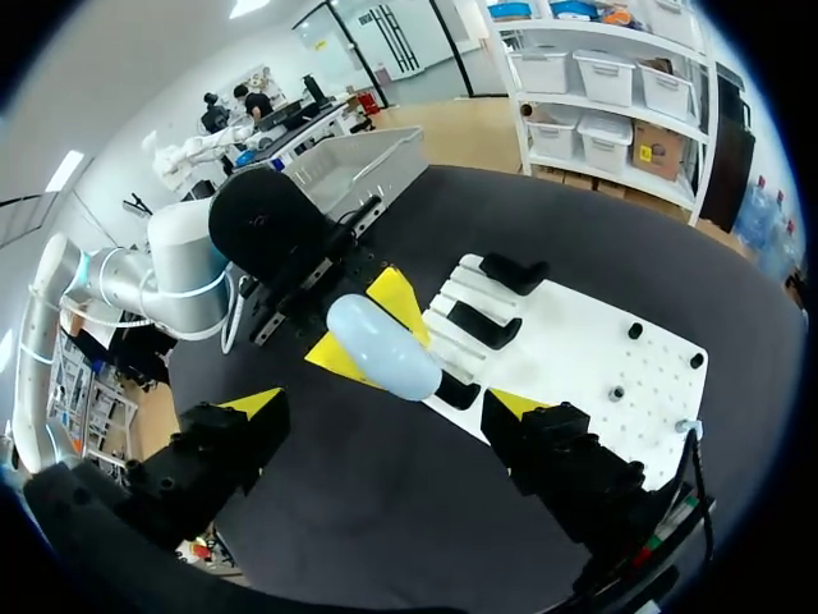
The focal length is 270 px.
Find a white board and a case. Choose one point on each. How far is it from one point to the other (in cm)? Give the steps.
White board: at (575, 360), depth: about 18.2 cm
Case: at (382, 344), depth: about 9.9 cm
Difference in the image plane: about 15.7 cm
Depth difference = 18.2 - 9.9 = 8.3 cm
Straight-line distance = sqrt(difference in the image plane^2 + depth difference^2) = sqrt(15.7^2 + 8.3^2) = 17.8 cm
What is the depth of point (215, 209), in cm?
13.5
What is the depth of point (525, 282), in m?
0.21
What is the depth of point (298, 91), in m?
3.37
